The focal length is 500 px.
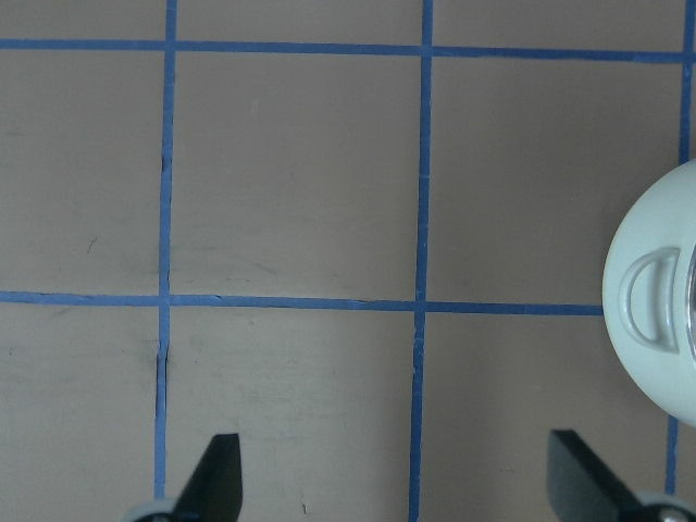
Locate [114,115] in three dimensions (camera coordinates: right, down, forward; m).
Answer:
(-0.223, -0.135, 0.470)

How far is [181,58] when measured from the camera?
1.540 ft

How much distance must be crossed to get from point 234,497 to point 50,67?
48.3cm

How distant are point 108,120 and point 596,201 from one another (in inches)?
18.18

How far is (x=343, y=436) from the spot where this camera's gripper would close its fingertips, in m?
0.33

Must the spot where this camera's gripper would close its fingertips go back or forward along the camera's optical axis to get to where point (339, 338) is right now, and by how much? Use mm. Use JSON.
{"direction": "forward", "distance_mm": 310}

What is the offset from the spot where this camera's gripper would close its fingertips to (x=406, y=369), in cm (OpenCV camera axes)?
(3.8, 4.3, 30.9)

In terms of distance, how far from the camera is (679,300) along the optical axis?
0.34 meters

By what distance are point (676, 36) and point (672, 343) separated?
0.30 m

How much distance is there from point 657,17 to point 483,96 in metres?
0.18

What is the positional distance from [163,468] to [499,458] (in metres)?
0.32

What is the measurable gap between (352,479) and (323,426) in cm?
5.6

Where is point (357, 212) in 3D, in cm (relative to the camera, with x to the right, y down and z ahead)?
(0.4, -4.4, 46.9)

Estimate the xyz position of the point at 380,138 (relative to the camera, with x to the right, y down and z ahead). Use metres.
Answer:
(0.025, -0.113, 0.468)

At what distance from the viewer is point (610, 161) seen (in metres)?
0.47

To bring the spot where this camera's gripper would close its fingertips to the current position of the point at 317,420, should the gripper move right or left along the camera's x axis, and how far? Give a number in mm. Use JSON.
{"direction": "left", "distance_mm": 45}

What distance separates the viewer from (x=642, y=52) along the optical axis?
1.527ft

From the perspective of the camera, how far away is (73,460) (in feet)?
1.55

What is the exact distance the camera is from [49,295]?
47.2 centimetres

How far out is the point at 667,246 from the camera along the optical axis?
361 millimetres

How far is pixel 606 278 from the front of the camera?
433 mm

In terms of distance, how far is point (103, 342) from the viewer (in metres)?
0.47
